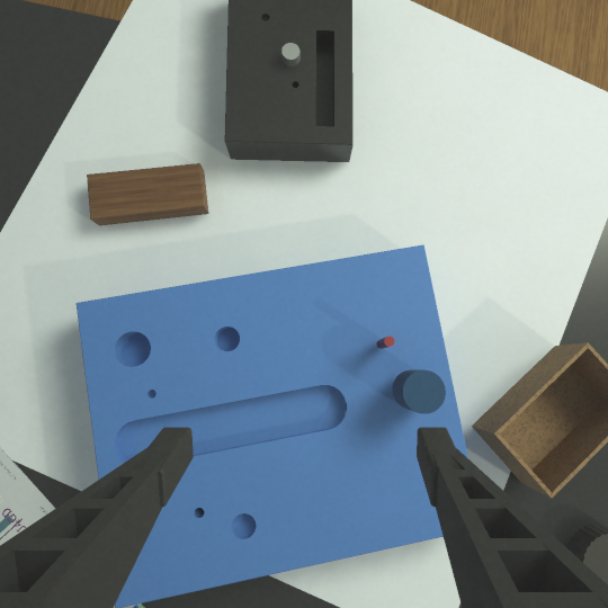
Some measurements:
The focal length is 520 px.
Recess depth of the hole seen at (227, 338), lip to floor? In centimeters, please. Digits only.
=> 1.0
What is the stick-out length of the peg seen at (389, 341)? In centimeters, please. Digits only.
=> 3.0
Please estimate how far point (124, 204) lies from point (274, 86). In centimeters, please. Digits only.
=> 12.6
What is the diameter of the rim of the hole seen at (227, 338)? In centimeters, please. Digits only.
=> 1.5
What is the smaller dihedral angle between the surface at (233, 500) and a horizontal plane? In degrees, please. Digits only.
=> 0
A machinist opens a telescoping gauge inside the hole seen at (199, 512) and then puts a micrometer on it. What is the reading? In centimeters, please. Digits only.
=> 0.6
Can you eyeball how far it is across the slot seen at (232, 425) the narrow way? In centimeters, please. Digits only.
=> 2.7
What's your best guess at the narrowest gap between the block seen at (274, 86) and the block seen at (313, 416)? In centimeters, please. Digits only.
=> 7.5
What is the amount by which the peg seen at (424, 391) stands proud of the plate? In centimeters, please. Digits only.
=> 3.4
